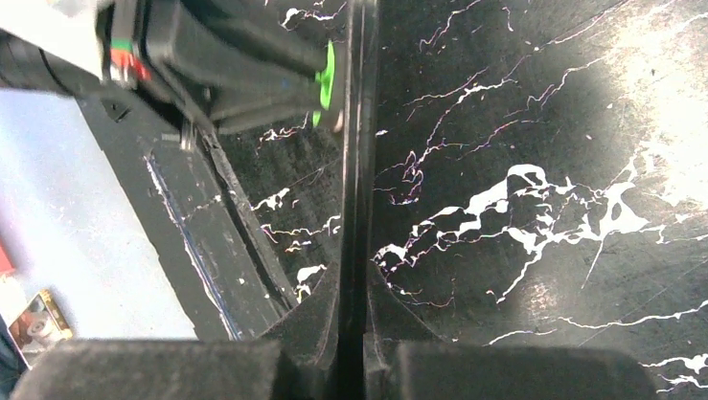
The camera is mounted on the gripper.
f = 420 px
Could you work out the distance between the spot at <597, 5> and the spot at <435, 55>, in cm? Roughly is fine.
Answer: about 8 cm
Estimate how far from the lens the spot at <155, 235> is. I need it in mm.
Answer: about 419 mm
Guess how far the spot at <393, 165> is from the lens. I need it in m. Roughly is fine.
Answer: about 0.28 m
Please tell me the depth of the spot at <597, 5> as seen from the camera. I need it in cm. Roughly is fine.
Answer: about 21 cm
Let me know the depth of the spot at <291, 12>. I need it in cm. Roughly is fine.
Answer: about 29 cm
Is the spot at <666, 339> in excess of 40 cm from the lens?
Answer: no
